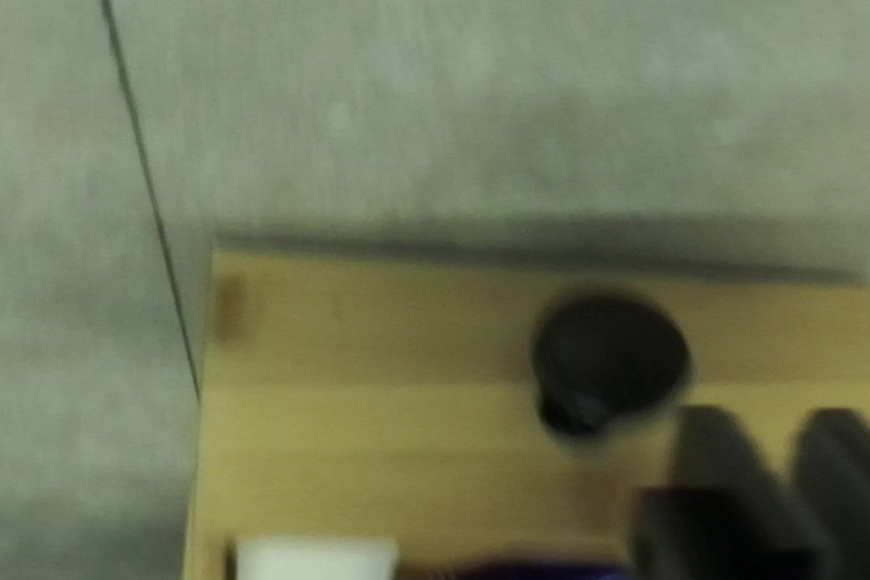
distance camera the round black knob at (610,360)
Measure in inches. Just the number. 8.8
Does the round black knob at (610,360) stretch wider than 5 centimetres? no
